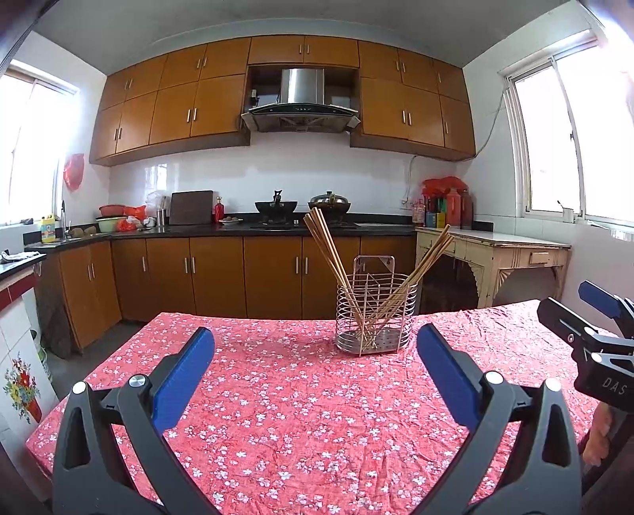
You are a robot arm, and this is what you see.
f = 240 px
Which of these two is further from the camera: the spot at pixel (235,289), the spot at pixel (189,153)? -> spot at pixel (189,153)
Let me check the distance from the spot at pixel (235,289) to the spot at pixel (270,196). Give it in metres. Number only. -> 0.87
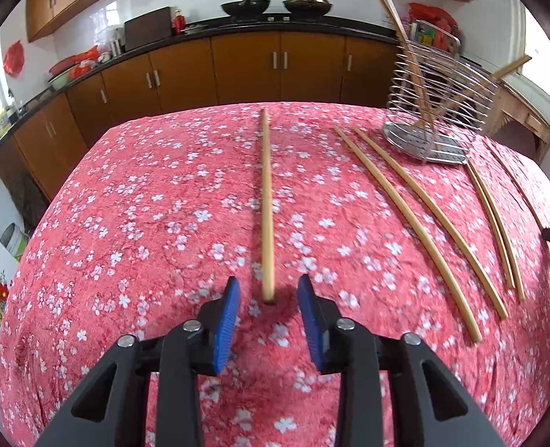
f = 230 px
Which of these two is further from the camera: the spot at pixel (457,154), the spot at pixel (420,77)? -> spot at pixel (457,154)
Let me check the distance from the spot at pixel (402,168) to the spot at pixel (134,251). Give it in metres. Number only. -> 0.25
